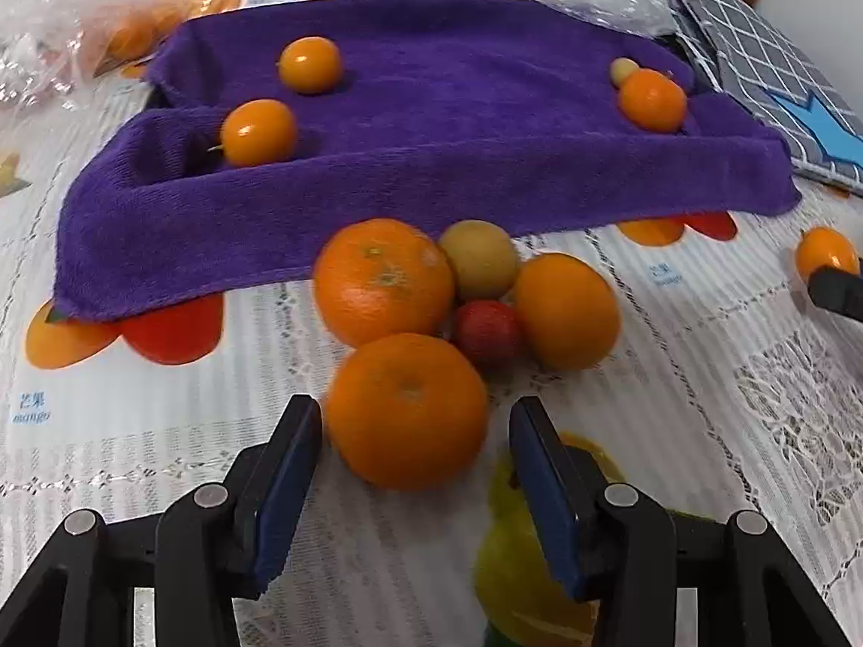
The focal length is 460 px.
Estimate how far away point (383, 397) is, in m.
0.101
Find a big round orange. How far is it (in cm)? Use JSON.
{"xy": [408, 406], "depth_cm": 10.1}
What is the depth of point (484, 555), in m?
0.102
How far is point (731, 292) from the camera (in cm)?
16.9
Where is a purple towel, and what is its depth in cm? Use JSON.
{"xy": [466, 108], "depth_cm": 23.4}
